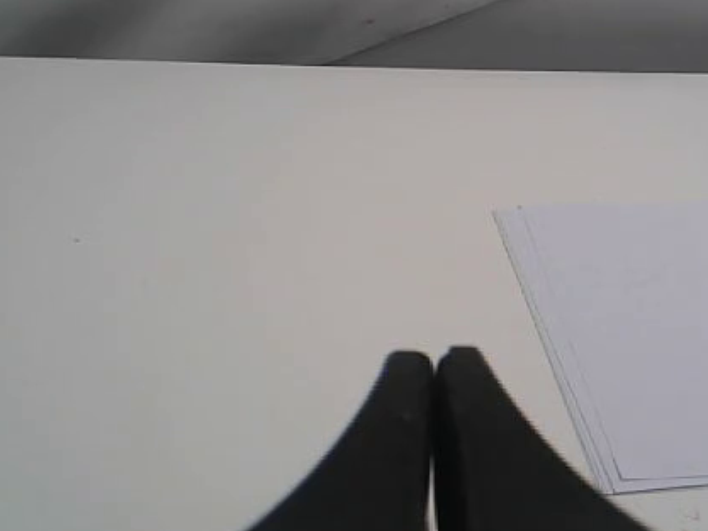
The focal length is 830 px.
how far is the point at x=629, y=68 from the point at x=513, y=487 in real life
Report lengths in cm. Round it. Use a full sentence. The 3D distance between the point at x=513, y=487 and the point at x=629, y=68 comes to 82 centimeters.
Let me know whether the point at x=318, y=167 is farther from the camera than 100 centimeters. No
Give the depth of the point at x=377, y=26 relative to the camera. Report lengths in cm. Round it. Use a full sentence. From the lens, the point at x=377, y=26 is about 79 centimeters away.
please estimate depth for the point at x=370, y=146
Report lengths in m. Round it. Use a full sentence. From the viewpoint of this photo, the point at x=370, y=146 is 0.58 meters away.
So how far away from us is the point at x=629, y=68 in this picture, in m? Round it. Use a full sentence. The estimated depth of the point at x=629, y=68 from the camera is 0.82 meters.
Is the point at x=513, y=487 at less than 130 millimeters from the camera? Yes
